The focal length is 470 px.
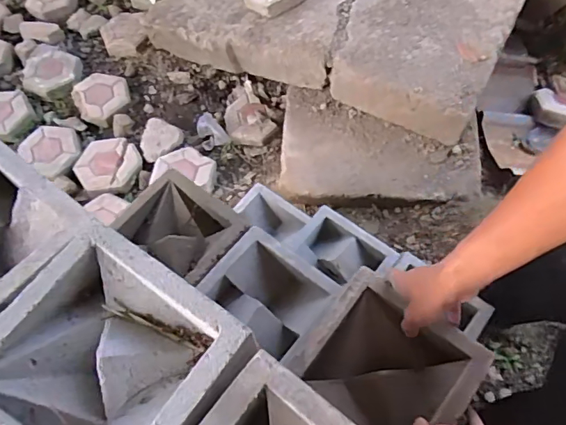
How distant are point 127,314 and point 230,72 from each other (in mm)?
1356

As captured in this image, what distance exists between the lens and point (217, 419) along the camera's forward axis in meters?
0.385

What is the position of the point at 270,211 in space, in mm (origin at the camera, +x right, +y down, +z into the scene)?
(-31, -3, 1170)

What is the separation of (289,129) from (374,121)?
0.878 ft

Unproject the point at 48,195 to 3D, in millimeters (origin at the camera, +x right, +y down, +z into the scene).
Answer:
(-248, -18, 501)

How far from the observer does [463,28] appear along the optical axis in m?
1.413

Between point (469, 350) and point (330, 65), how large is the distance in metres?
1.018

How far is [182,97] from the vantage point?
1.680 metres

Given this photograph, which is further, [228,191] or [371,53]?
[228,191]

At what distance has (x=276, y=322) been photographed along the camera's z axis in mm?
737

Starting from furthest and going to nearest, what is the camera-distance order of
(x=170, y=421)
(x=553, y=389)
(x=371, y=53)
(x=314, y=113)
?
(x=314, y=113) > (x=371, y=53) > (x=553, y=389) > (x=170, y=421)

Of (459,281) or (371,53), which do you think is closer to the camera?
(459,281)

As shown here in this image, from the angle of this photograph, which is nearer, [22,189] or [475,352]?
[22,189]

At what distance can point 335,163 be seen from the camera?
1.434 metres

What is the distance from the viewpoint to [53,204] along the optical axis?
1.631 feet

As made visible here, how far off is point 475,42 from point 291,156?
25.03 inches

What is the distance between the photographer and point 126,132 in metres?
1.624

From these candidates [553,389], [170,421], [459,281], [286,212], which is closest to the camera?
[170,421]

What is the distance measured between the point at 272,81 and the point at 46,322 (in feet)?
4.487

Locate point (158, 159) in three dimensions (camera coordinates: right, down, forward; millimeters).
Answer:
(-405, -173, 1540)

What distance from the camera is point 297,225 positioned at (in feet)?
3.805

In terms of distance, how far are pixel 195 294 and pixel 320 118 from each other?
1.159m

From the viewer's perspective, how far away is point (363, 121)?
148.8cm
